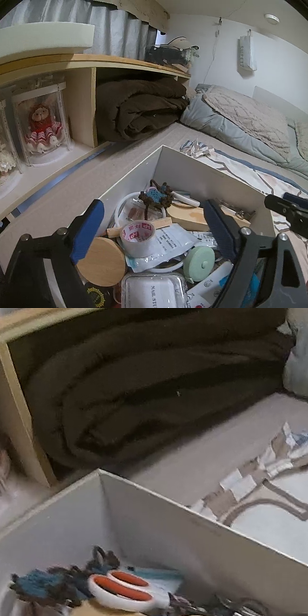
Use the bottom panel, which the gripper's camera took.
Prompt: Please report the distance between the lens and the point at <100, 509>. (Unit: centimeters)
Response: 33.2

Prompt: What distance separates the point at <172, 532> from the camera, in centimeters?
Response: 27.3

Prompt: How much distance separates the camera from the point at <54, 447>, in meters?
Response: 0.473

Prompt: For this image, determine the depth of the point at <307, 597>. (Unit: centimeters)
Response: 18.6

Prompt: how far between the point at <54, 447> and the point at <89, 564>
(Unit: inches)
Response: 9.1

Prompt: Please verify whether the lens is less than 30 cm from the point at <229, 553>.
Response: yes

